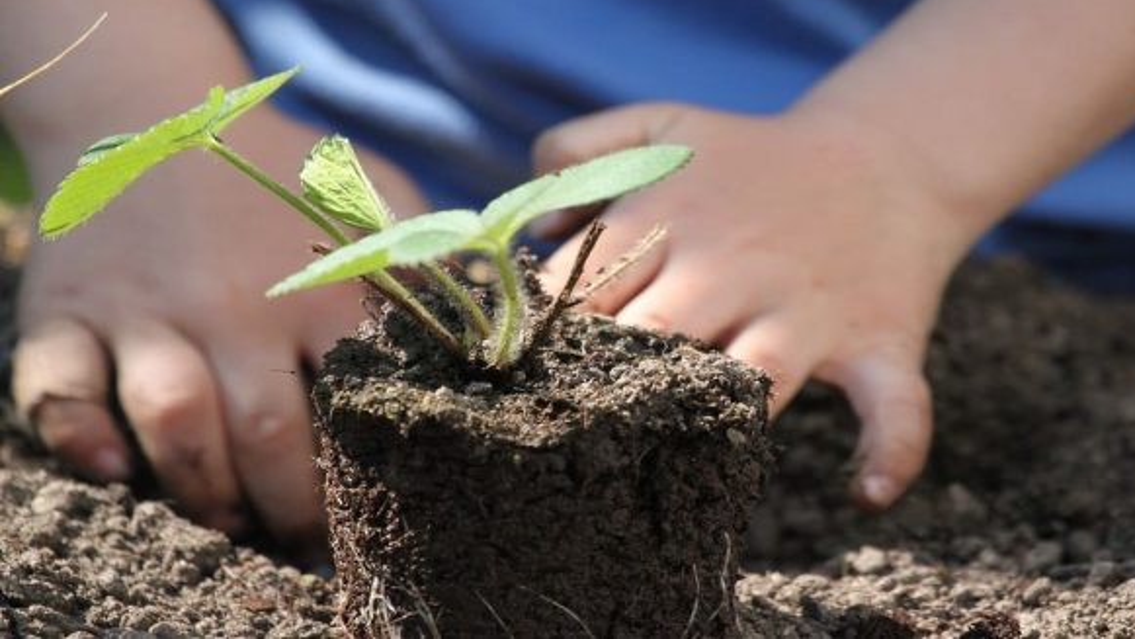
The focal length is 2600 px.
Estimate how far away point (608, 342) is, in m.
0.35
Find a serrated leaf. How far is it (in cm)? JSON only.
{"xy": [391, 249], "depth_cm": 29.3}
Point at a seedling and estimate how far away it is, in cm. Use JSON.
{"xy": [368, 212], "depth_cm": 33.5}
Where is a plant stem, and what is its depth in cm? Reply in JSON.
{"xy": [340, 241], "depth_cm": 32.9}
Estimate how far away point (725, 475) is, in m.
0.34
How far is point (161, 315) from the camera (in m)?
0.46
